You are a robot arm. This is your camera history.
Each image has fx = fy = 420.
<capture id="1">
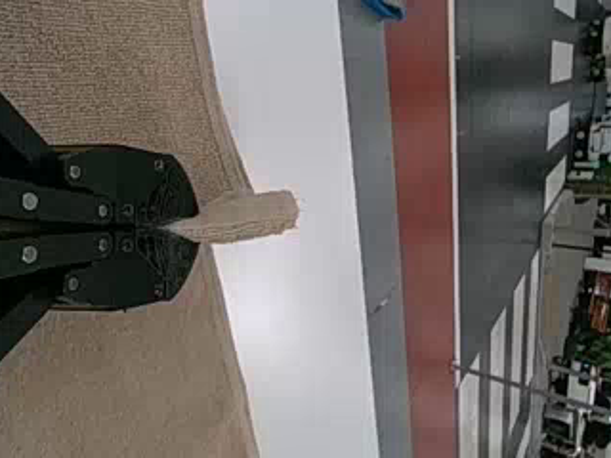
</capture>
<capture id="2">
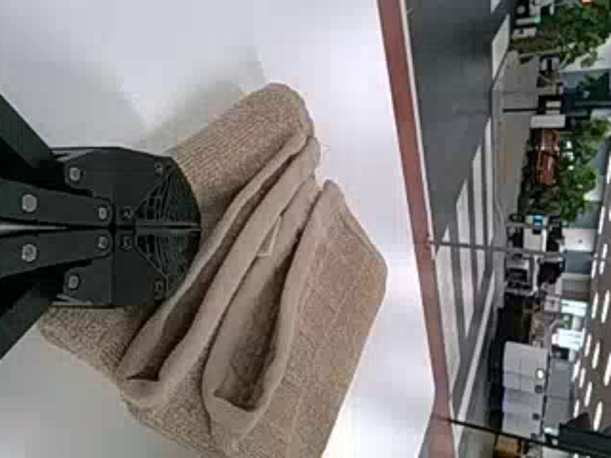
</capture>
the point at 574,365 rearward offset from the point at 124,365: 8.08 m
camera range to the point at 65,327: 0.18 m
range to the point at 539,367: 6.84 m
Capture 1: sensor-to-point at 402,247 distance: 2.47 m
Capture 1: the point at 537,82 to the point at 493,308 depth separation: 0.67 m
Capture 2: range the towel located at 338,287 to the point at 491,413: 8.08 m
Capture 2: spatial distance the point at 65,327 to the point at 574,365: 10.35 m
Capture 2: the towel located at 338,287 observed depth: 0.31 m
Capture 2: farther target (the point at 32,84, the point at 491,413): the point at 491,413
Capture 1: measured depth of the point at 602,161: 7.73 m
